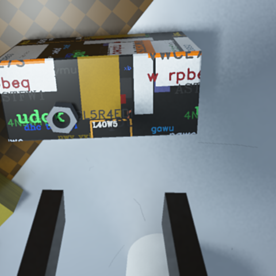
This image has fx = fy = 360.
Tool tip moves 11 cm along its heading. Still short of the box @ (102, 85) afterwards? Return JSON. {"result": false}
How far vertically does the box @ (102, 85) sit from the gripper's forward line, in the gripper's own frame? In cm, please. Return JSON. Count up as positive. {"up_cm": 0.8}
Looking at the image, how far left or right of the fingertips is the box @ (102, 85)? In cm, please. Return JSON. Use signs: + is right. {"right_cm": -0.7}
